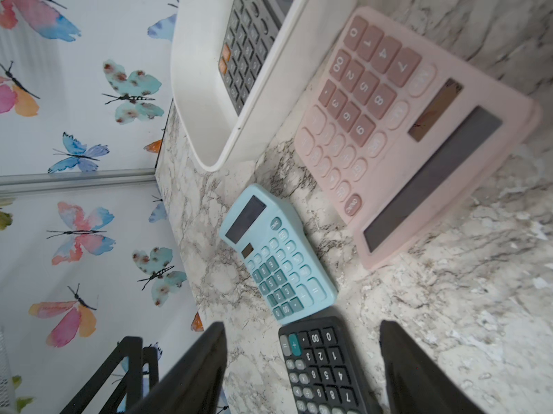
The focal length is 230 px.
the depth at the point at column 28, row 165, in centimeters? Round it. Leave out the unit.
56
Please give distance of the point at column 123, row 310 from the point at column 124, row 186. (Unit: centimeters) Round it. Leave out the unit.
31
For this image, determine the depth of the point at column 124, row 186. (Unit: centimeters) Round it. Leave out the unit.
70
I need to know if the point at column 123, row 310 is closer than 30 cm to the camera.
No.
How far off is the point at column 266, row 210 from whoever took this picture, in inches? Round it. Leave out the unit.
10
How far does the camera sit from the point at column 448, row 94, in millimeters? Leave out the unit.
117
